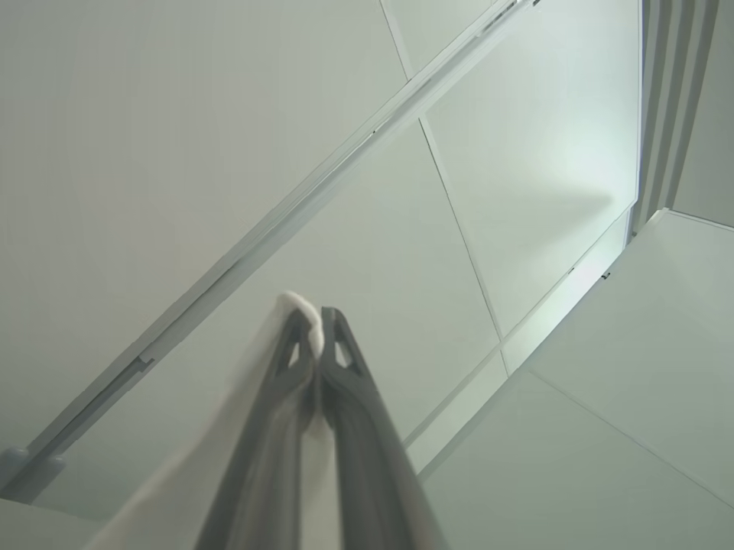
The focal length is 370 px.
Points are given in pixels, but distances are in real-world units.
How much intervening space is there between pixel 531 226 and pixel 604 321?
388 mm

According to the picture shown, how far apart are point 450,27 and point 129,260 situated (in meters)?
0.711

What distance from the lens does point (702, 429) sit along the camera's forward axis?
94.2 cm

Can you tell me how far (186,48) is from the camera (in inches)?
18.95

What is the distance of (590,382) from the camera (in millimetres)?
1154

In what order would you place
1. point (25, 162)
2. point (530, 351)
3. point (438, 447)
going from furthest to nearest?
point (530, 351) → point (438, 447) → point (25, 162)

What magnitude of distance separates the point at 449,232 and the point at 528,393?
56.9 cm

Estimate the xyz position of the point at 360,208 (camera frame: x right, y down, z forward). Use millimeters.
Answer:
(-14, -135, 785)

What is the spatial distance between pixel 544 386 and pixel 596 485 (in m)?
0.304

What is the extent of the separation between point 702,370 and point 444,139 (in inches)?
36.07

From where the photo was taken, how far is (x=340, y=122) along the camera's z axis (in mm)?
693

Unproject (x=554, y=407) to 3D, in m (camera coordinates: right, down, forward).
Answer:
(0.551, 0.393, 1.146)

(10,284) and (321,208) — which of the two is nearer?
(10,284)

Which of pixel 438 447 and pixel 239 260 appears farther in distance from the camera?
pixel 438 447

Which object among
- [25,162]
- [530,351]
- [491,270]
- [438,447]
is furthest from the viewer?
[530,351]

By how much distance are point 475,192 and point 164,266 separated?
740mm

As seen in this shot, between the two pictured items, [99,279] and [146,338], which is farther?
[146,338]

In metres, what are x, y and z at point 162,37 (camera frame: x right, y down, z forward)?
(-0.262, -0.307, 0.460)

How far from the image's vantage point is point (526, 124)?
3.254ft

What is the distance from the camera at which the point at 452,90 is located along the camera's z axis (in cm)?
78.9

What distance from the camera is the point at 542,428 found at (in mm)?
1096

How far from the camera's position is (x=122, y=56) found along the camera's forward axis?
445 millimetres

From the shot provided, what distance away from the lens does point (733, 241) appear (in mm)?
1158
